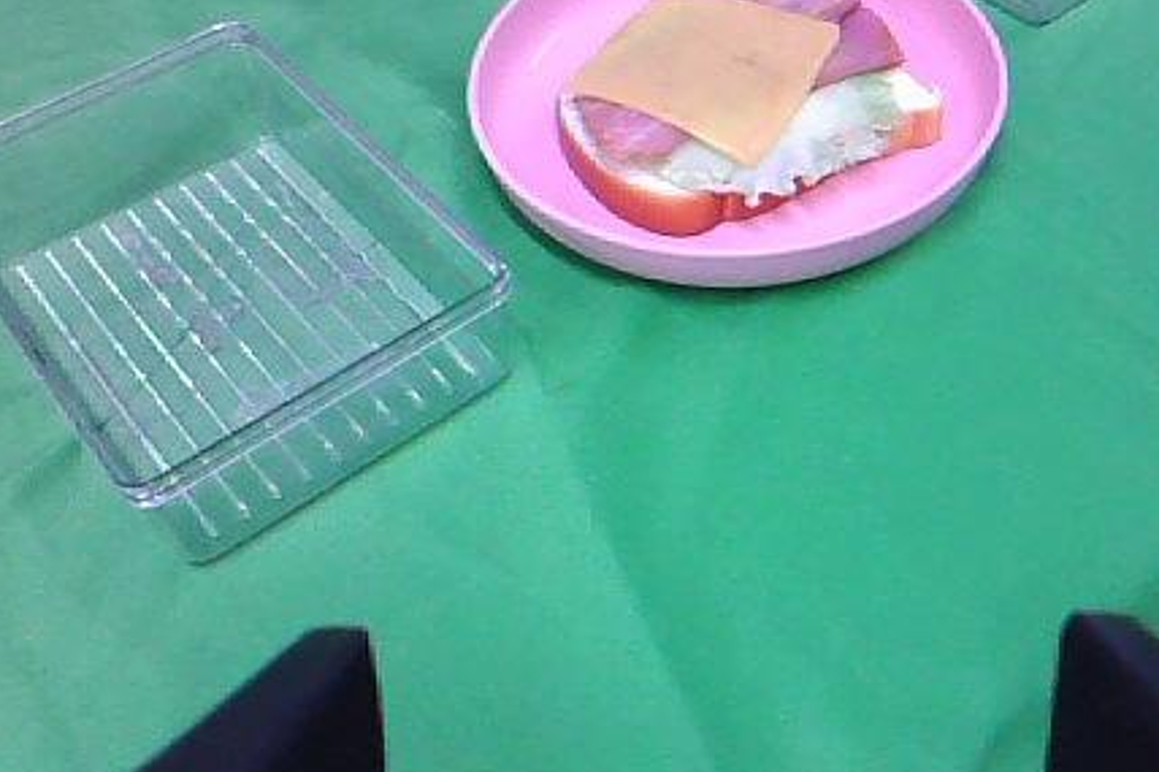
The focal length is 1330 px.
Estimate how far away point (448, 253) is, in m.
0.46
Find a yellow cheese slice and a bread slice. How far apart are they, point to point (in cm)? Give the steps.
Yellow cheese slice: pixel (724, 69), depth ≈ 52.1 cm
Bread slice: pixel (881, 112), depth ≈ 51.4 cm
Gap in the image plane ≈ 6.3 cm
Depth gap = 52.1 − 51.4 = 0.7 cm
Distance = √(gap in the image plane² + depth gap²) = √(6.3² + 0.7²) = 6.3 cm
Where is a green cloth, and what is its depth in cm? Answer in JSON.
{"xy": [718, 597], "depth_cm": 40.7}
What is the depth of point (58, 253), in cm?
51.1
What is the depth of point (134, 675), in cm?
39.6
